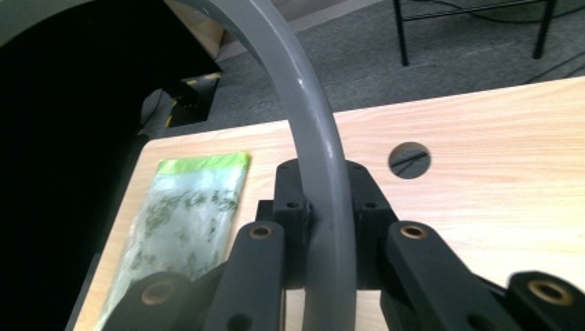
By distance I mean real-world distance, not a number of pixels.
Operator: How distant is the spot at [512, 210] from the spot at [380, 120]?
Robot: 0.182 metres
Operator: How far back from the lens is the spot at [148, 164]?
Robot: 0.621 metres
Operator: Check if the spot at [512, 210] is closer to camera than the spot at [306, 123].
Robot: no
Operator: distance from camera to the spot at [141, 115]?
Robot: 1.696 metres
